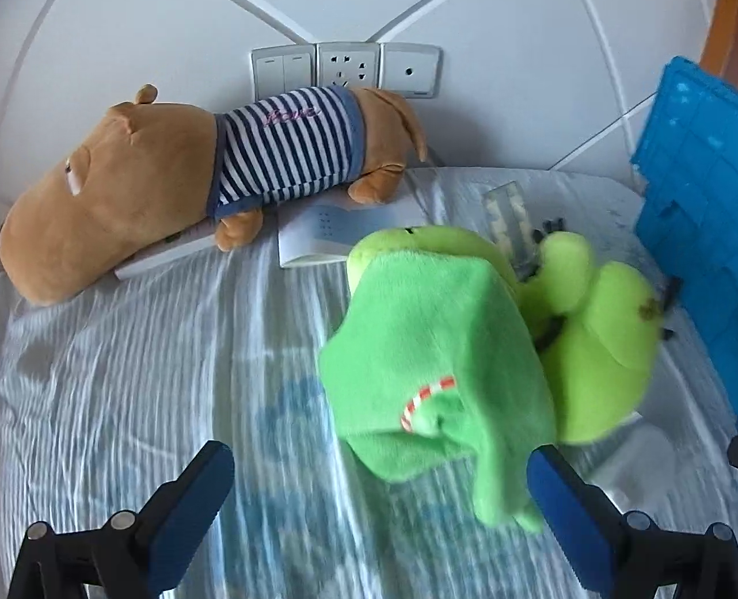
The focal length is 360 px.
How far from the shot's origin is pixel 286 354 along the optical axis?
26.9 cm

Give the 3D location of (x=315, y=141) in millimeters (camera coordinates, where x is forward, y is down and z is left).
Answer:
(318, -155, 52)

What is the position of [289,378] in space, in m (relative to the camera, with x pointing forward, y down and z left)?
(0.256, 0.059, 0.060)

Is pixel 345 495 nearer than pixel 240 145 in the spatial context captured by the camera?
Yes

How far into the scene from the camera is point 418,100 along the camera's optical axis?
45.7cm

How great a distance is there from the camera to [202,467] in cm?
8.1

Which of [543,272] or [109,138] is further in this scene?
[109,138]

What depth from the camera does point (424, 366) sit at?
0.14m

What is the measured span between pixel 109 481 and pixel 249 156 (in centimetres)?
30.2

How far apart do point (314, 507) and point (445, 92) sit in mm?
534

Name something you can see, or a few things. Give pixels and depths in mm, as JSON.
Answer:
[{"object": "green frog", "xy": [453, 352], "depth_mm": 131}, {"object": "ribbed cloth", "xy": [91, 392], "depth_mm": 232}, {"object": "brown dog", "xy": [194, 179], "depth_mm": 279}]

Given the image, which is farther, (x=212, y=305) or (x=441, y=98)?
(x=441, y=98)

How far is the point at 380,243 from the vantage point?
17.3 centimetres

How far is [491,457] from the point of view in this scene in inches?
5.06

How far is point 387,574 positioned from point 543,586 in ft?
0.36

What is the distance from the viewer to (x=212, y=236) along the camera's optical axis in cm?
34.0

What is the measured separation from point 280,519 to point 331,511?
3.4 centimetres

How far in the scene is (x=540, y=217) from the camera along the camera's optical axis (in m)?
0.42
